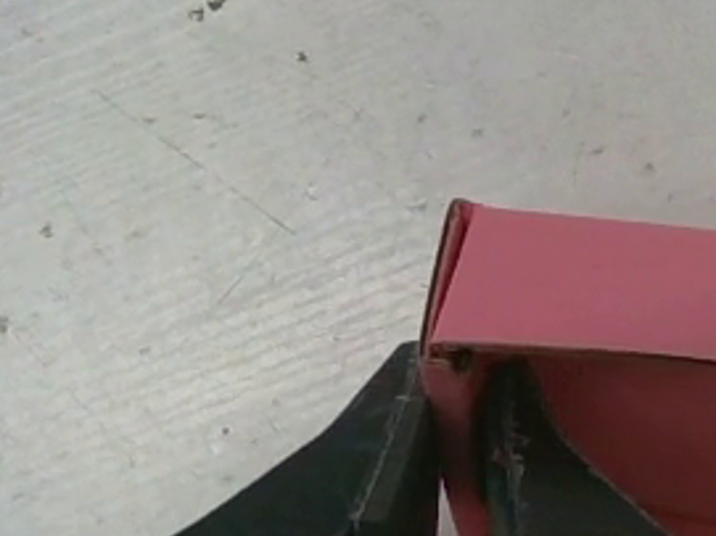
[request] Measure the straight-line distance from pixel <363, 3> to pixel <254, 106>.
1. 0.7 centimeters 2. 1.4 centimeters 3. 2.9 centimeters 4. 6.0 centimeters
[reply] 3
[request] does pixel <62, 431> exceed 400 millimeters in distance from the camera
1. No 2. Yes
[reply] 1
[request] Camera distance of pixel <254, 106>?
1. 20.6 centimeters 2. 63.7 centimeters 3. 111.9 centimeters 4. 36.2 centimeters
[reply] 1
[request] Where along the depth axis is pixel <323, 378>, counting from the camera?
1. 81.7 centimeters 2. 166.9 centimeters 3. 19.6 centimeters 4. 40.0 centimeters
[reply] 3
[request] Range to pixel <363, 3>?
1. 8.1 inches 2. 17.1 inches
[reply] 1
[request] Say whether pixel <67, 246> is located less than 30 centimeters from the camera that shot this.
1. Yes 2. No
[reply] 1
